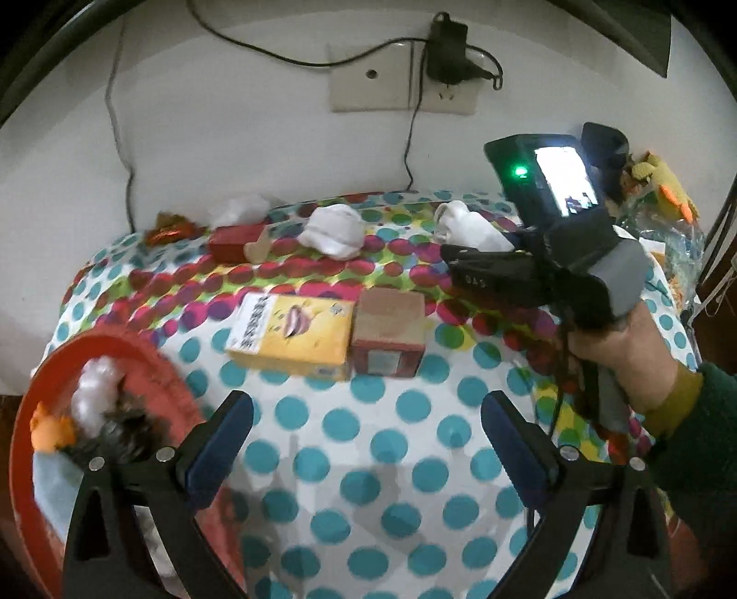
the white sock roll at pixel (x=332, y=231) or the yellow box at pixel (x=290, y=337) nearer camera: yellow box
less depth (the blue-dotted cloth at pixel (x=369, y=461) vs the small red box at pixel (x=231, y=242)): blue-dotted cloth
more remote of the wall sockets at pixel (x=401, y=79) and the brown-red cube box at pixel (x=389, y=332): wall sockets
